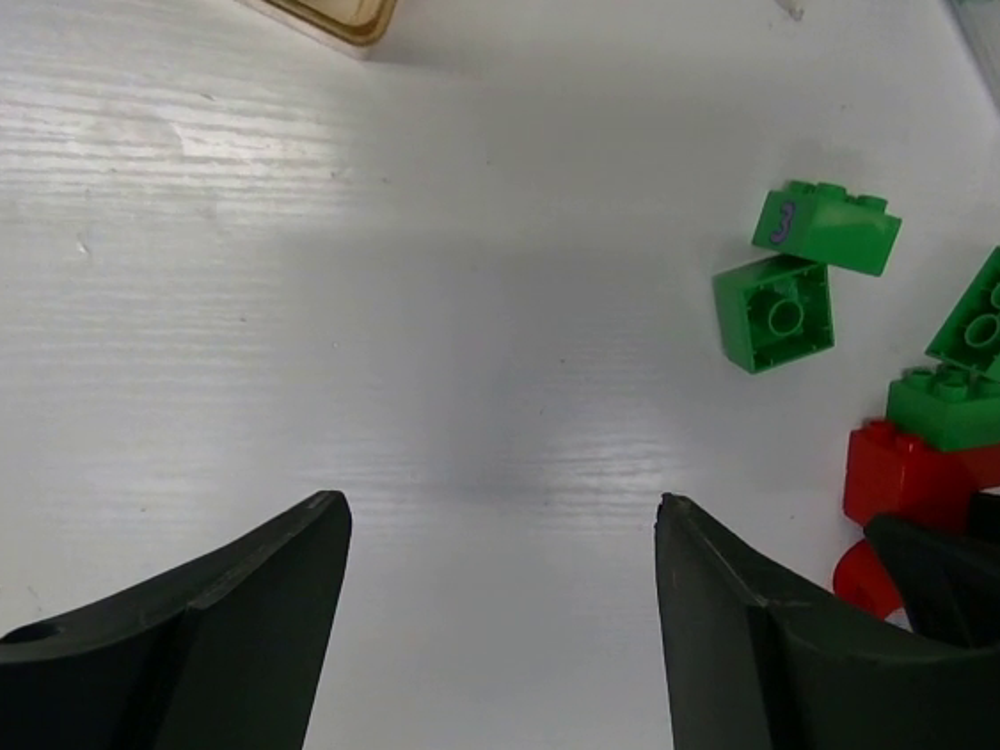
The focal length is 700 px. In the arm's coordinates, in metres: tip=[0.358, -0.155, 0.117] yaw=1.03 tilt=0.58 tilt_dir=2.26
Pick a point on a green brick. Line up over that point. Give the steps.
Green brick: pixel (821, 223)
Spot straight below the gripper: (438, 383)
Offset right in the image ≈ 0.117 m
Offset up in the image ≈ 0.055 m
Image right, in the arm's axes = (cos(yaw), sin(yaw)) = (cos(1.03), sin(1.03)) = (0.515, 0.857)
Image up, in the arm's axes = (-sin(yaw), cos(yaw)) = (-0.857, 0.515)
Move = offset right * image right + offset up * image up = 0.117 * (0.515, 0.857) + 0.055 * (-0.857, 0.515) = (0.013, 0.129) m
New position = tip + move = (0.358, -0.155) + (0.013, 0.129) = (0.371, -0.026) m
Length of the move = sqrt(0.013^2 + 0.129^2) = 0.130 m
Already lined up (within 0.02 m)? 0.130 >= 0.02, so no
